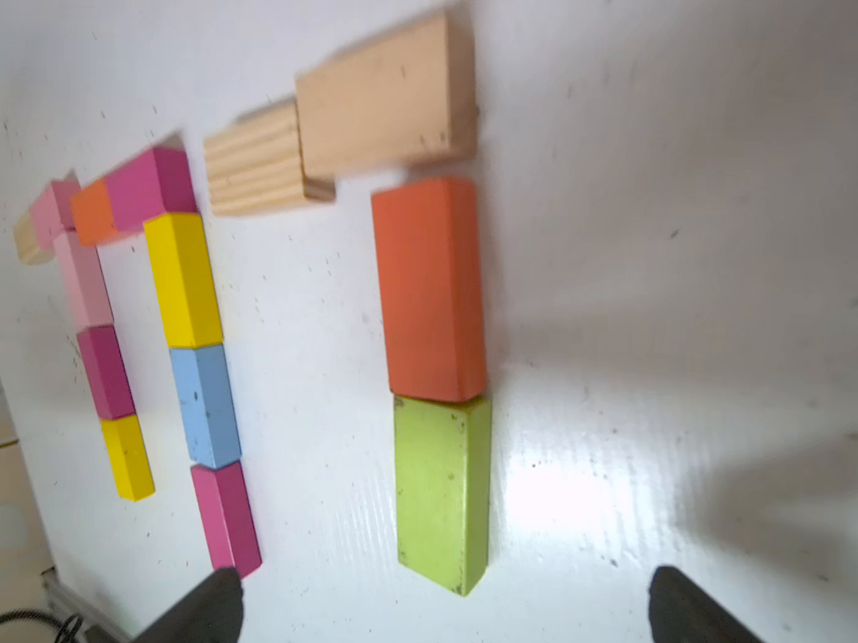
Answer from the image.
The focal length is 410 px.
[INFO] the orange block at pixel column 431, row 285 side-to-side offset: Left by 0.4 cm.
[INFO] gripper advance to level with the orange block at pixel column 431, row 285: 5.5 cm.
[INFO] range to the green block at pixel column 441, row 491 from gripper tips: 4.1 cm.
